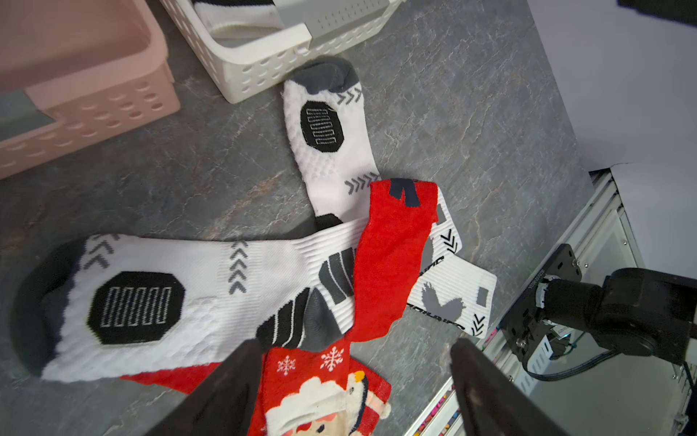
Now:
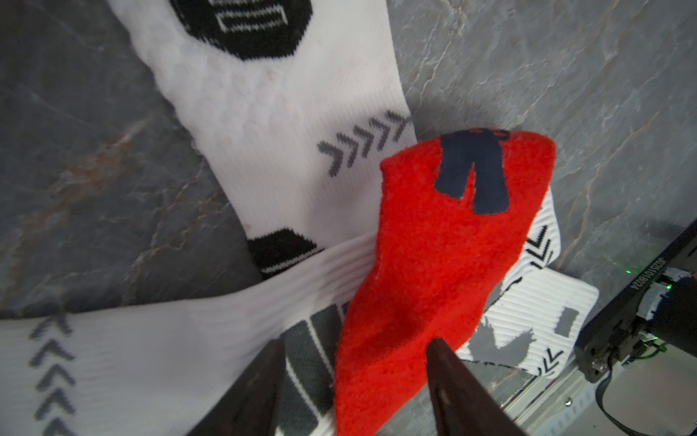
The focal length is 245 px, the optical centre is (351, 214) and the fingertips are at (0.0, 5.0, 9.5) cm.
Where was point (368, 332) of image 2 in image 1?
[366, 252]
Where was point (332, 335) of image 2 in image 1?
[350, 262]
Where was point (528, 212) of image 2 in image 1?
[429, 209]
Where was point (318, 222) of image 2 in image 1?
[344, 212]
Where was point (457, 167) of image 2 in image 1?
[397, 188]
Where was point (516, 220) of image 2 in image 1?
[425, 212]
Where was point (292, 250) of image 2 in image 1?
[333, 222]
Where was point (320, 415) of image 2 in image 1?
[346, 295]
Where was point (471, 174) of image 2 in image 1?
[403, 191]
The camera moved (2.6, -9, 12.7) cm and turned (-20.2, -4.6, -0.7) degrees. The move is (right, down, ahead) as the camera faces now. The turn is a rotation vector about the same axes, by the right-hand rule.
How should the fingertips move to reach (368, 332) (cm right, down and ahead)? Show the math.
Match in image 1: (366, 252)
Lens distortion: small
Without the rotation = (366, 252) rotated by (20.2, 4.6, 0.7) degrees = (386, 165)
Parallax in y = 165 − 332 = -167 px
Pixels from centre = 165 − 214 = -49 px
Depth = (focal length × move down − pixels from centre × move ahead) / parallax = (245 × (-9) − (-49) × 12.7) / (-167) = (-2205 − (-622.3)) / (-167) = -1582.7 / (-167) = 9.5 cm
Right of the camera ≈ 0.7 cm
Down from the camera ≈ 4.2 cm
Offset = (right, down, depth) − fingertips = (0.7, 4.2, 9.5) − (0.0, 5.0, 9.5) = (0.7, -0.8, 0.0) cm
Between the fingers? yes
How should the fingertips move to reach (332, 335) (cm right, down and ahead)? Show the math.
Match in image 1: (350, 262)
Lens distortion: small
Without the rotation = (350, 262) rotated by (20.2, 4.6, 0.7) degrees = (370, 175)
Parallax in y = 175 − 335 = -160 px
Pixels from centre = 175 − 214 = -39 px
Depth = (focal length × move down − pixels from centre × move ahead) / parallax = (245 × (-9) − (-39) × 12.7) / (-160) = (-2205 − (-495.3)) / (-160) = -1709.7 / (-160) = 10.7 cm
Right of the camera ≈ -0.8 cm
Down from the camera ≈ 4.9 cm
Offset = (right, down, depth) − fingertips = (-0.8, 4.9, 10.7) − (0.0, 5.0, 9.5) = (-0.8, -0.1, 1.2) cm
Between the fingers? maybe
